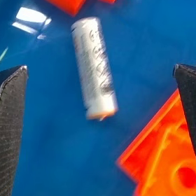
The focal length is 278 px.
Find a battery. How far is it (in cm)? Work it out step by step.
Pixel: (93, 67)
Edges: (84, 18), (103, 118)
Size in pixels = √((103 − 84)² + (118 − 18)²) = 102 px
True size ≈ 4.9 cm
Depth = focal length × true size / size in pixels = 278 × 4.9 / 102 = 13.4 cm
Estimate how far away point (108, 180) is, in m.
0.123
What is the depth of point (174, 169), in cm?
11.0
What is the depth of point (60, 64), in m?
0.140
